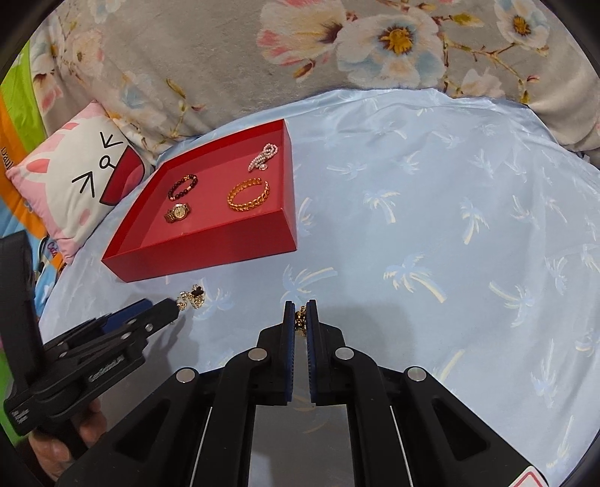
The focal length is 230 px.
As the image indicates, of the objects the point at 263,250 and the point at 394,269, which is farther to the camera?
the point at 263,250

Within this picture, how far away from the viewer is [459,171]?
0.221 m

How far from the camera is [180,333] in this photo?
0.592 feet

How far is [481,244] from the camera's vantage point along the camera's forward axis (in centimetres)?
16.6

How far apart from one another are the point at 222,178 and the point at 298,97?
26.0 centimetres

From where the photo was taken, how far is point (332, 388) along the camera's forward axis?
0.216ft

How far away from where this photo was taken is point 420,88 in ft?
1.148

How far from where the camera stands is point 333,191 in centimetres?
25.8

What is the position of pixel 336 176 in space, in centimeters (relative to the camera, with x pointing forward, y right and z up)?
(27.6, 4.3, 9.4)

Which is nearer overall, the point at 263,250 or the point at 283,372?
the point at 283,372

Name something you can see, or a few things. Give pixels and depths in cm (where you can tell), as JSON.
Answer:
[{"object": "gold chain", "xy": [300, 317]}, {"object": "blue sheet", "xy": [431, 224], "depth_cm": 19.4}]

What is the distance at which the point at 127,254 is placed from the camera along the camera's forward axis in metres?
0.200

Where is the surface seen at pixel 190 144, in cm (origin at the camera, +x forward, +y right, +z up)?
(46.4, -26.3, 25.4)

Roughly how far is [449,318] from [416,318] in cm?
2.6

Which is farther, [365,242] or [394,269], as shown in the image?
[365,242]

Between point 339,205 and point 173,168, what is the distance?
33.0cm

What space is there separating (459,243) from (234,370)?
0.657ft

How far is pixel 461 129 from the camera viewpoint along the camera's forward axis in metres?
0.264
